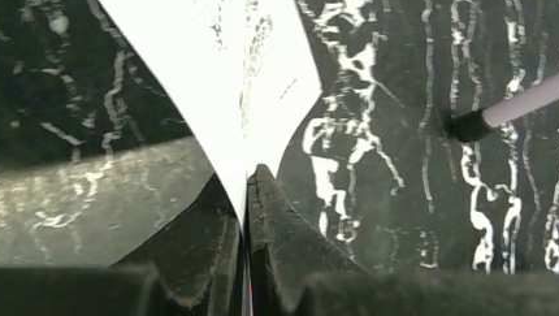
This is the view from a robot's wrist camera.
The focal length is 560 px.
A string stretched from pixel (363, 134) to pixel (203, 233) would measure 9.8in.
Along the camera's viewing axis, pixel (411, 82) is 13.9in out.
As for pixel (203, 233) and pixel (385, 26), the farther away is pixel (385, 26).
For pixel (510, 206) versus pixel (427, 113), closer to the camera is pixel (427, 113).
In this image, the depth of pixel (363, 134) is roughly 13.1in.
